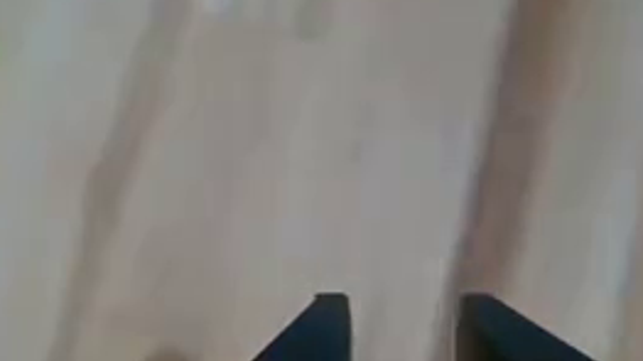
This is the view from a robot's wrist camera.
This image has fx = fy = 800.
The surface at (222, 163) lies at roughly 22 cm from the camera.
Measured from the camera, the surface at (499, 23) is 22 cm away.
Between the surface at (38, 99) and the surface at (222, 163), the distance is 6 cm.
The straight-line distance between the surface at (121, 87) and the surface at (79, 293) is 6 cm.
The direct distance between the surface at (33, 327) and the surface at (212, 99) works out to 8 cm.
